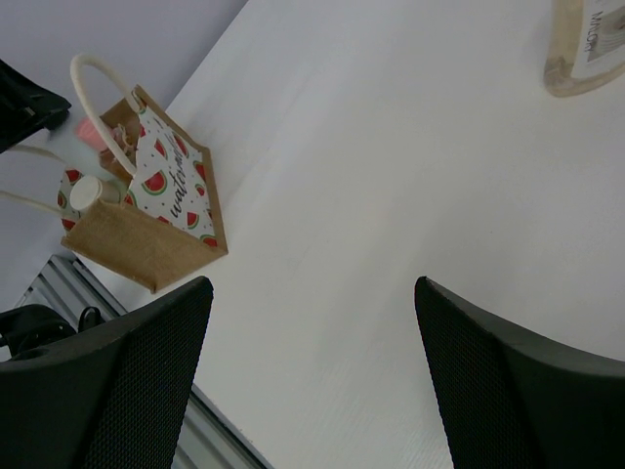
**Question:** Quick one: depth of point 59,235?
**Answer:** 72.9 centimeters.

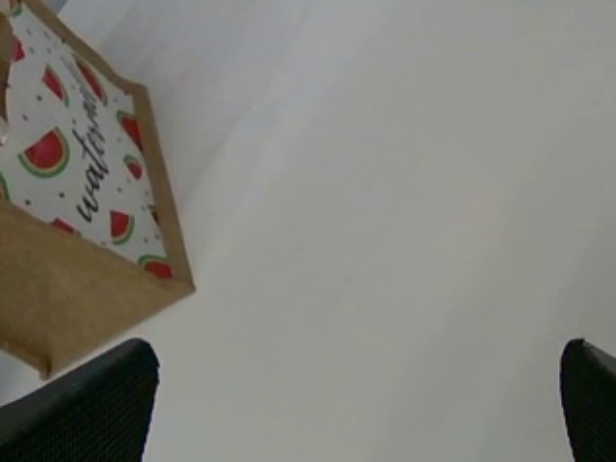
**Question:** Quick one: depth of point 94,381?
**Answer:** 12.0 centimeters.

